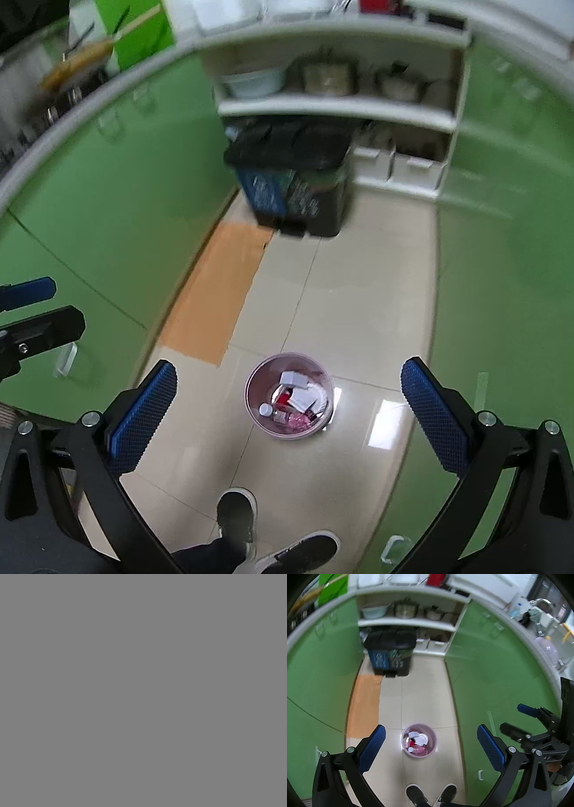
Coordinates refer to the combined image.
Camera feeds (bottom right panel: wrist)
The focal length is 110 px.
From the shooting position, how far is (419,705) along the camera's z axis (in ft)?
3.03

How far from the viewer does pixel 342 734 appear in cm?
58.6

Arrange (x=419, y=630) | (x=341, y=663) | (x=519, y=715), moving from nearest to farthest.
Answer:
(x=519, y=715) → (x=341, y=663) → (x=419, y=630)

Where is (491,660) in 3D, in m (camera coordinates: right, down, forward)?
(0.319, -0.184, 0.503)

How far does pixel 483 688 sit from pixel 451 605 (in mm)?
955

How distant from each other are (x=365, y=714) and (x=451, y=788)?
2.962ft

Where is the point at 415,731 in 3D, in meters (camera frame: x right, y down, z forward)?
(-0.113, 0.253, 0.753)

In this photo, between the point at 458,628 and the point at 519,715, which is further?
the point at 458,628

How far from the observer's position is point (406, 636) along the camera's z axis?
2.540 feet

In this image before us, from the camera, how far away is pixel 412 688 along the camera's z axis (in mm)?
985

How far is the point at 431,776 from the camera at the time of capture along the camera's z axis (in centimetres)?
65.7

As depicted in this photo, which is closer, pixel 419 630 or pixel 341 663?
pixel 341 663

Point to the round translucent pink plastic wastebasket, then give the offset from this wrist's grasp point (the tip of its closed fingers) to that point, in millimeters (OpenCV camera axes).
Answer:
(419, 741), offset (-89, 290, 610)

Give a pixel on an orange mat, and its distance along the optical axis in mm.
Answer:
(365, 707), 800 mm

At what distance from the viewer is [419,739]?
74.4cm

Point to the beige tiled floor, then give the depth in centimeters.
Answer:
(427, 699), 96.6 centimeters

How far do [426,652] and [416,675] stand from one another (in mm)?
297

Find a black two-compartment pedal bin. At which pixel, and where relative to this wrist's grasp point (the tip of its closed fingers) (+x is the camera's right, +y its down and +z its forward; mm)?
(390, 652), offset (-307, -349, 603)

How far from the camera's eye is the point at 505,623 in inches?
13.68

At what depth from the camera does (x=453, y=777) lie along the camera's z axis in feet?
2.23

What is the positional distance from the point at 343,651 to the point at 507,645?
1.00 metres
